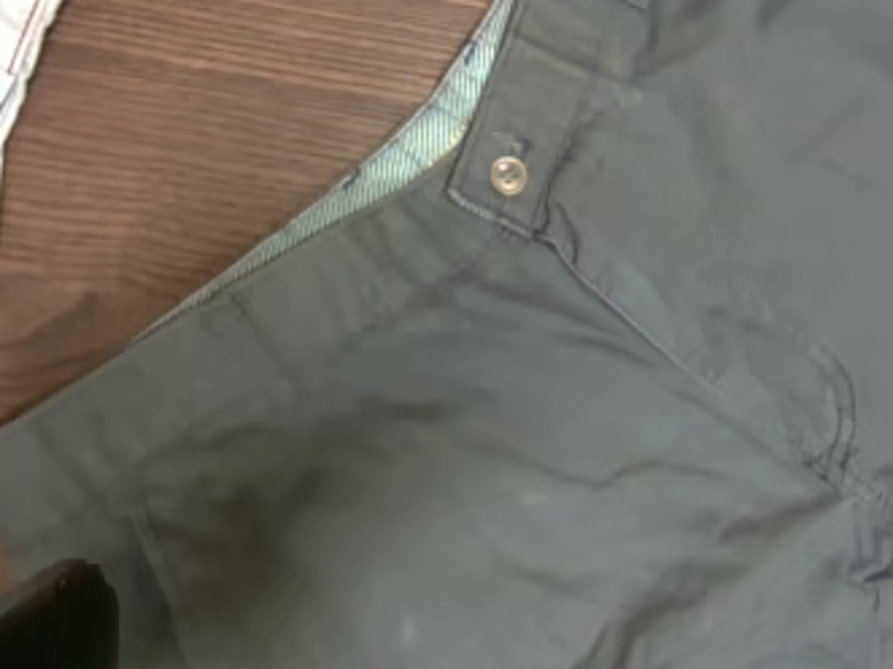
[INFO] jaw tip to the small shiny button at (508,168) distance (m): 0.275
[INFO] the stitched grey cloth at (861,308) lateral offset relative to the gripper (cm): right: 14.3
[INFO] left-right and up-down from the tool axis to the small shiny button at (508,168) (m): left: 0.012, then down: 0.035
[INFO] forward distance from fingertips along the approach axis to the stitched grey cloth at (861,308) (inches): 10.8
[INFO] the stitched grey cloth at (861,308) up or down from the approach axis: down
